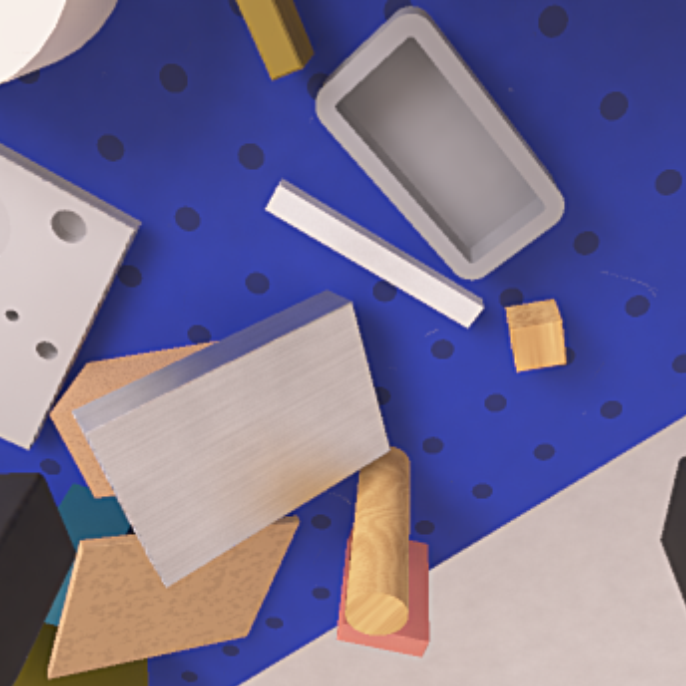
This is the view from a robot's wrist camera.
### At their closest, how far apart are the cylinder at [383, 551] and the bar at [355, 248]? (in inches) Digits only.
3.0

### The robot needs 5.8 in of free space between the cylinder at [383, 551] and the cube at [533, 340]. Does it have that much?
no

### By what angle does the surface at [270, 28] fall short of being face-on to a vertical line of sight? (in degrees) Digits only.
1

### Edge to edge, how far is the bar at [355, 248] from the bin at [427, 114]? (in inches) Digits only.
0.4

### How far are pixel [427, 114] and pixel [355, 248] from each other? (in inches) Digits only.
2.3

